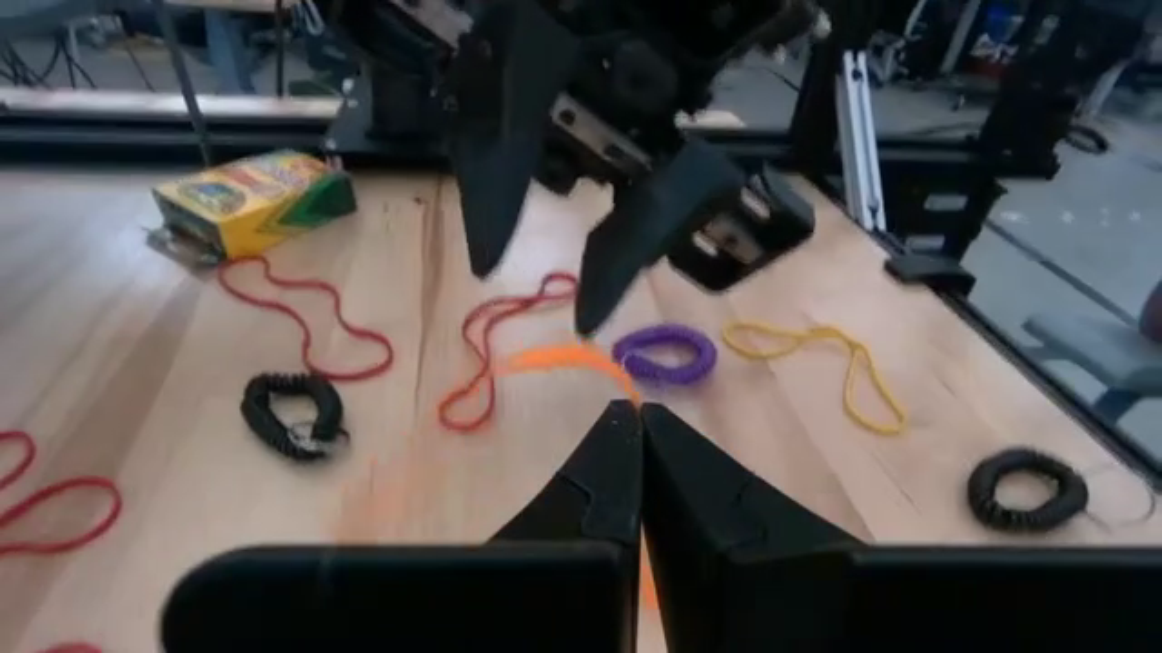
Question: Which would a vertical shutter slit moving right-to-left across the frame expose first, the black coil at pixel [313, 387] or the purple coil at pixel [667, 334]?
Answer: The purple coil.

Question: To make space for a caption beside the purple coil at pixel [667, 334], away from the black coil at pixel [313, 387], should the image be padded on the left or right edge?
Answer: Right.

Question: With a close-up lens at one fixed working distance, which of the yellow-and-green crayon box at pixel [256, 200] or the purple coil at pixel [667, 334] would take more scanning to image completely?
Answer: The yellow-and-green crayon box.

